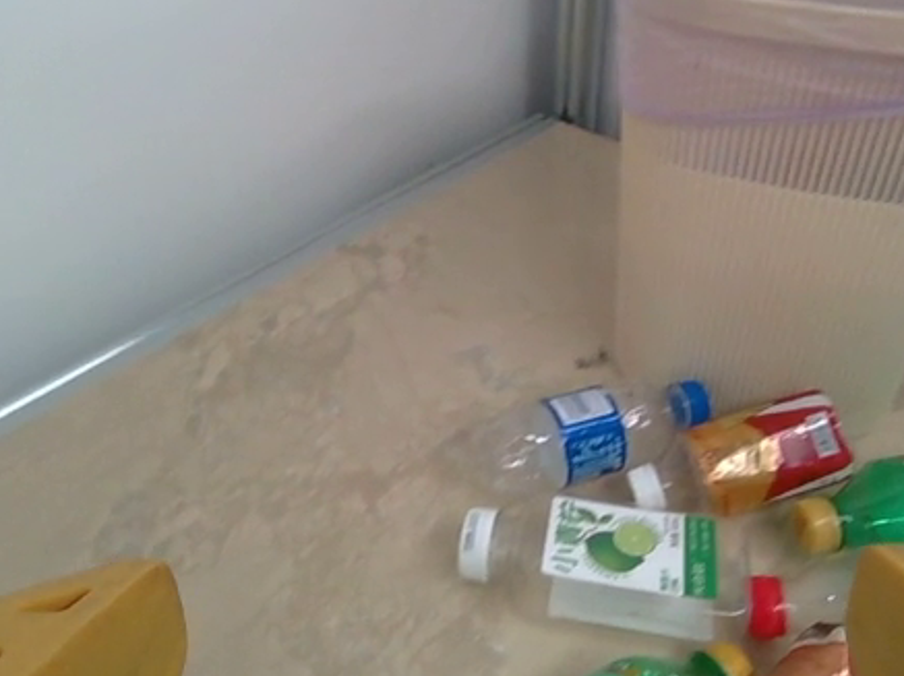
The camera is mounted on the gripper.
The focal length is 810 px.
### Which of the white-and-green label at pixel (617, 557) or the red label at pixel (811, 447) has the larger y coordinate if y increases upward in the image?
the red label

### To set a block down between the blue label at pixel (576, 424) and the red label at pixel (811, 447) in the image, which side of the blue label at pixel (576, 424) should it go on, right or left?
right

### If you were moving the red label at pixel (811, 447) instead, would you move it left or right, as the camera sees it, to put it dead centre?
left

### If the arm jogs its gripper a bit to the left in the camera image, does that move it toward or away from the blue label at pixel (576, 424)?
away from

